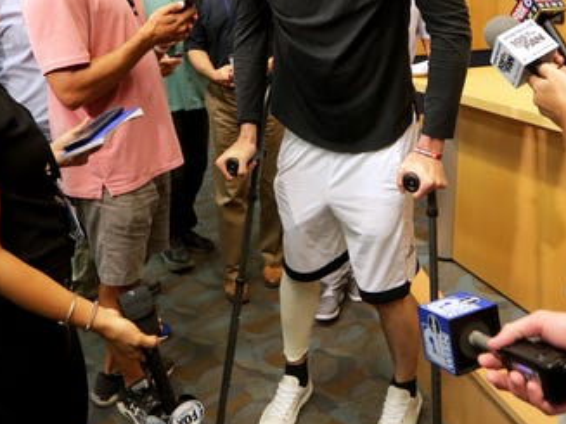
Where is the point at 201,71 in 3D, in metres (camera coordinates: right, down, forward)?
(-0.40, -0.69, 2.78)

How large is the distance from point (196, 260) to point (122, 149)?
1.66m

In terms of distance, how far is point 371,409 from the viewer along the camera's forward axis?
2176 millimetres

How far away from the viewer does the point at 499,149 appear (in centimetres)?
261

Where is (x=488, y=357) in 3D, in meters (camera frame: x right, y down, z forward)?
(0.26, 0.18, 0.83)

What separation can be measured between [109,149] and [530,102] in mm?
1619

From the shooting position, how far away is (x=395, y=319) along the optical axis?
1.88 m

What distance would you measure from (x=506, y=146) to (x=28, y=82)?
1.94 m

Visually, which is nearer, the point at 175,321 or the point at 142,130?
the point at 142,130

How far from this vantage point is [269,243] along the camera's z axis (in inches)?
118

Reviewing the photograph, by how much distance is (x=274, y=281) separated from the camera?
295cm

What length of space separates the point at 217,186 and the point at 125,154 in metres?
1.22

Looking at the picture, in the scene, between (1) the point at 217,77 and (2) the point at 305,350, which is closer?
(2) the point at 305,350

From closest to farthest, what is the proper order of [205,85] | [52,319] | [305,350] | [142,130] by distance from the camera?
[52,319] → [142,130] → [305,350] → [205,85]

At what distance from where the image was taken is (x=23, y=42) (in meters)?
1.99

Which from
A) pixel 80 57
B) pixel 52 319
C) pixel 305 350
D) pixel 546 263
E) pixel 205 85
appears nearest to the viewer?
pixel 52 319

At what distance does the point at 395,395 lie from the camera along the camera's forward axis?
1.99 metres

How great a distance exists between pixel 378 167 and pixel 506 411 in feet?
2.43

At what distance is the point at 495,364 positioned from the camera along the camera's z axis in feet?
2.75

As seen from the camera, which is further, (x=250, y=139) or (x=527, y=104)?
(x=527, y=104)

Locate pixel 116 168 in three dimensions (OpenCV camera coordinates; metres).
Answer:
(-0.49, -0.13, 1.67)

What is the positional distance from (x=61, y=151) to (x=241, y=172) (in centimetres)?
57

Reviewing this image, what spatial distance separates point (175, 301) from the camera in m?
2.86
